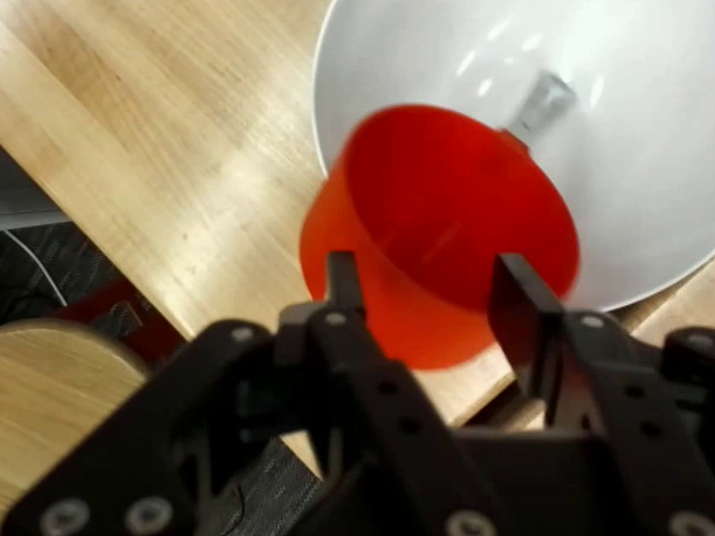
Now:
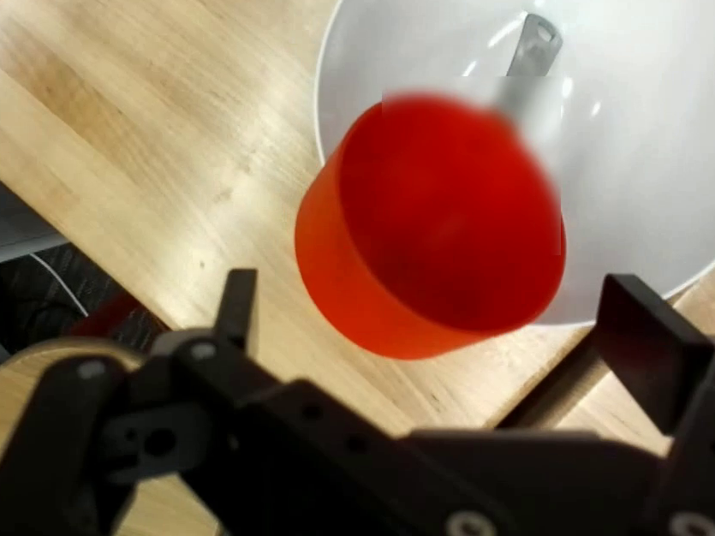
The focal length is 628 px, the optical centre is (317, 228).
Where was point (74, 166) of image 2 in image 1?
[67, 128]
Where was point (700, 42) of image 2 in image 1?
[693, 51]
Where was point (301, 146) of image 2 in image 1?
[294, 127]
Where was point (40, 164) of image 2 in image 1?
[33, 123]
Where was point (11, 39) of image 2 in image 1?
out of view
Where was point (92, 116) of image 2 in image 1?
[90, 80]
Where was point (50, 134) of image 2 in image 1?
[47, 94]
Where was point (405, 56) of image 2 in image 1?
[404, 40]
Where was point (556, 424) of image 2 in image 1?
[526, 424]
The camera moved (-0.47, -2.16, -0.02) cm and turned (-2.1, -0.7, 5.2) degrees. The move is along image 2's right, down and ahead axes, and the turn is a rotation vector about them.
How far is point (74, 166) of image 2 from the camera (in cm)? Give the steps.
Match in image 1: (67, 128)
Lens distortion: small
With the camera's turn undone = (67, 128) rotated by (2.1, 0.7, -5.2) degrees = (65, 128)
Shift in y = 128 − 166 = -38 px
Pixels from centre = 128 − 228 = -100 px
Depth = (focal length × move down − pixels from centre × move ahead) / shift = (628 × (-2.16) − (-100) × (-0.02)) / (-38) = (-1356.48 − 2) / (-38) = -1358.48 / (-38) = 35.7 cm
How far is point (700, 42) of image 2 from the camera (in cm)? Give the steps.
Match in image 1: (693, 51)
Lens distortion: small
With the camera's turn undone = (693, 51) rotated by (2.1, 0.7, -5.2) degrees = (689, -10)
Shift in y = -10 − 42 = -52 px
Pixels from centre = -10 − 228 = -238 px
Depth = (focal length × move down − pixels from centre × move ahead) / shift = (628 × (-2.16) − (-238) × (-0.02)) / (-52) = (-1356.48 − 4.76) / (-52) = -1361.24 / (-52) = 26.2 cm
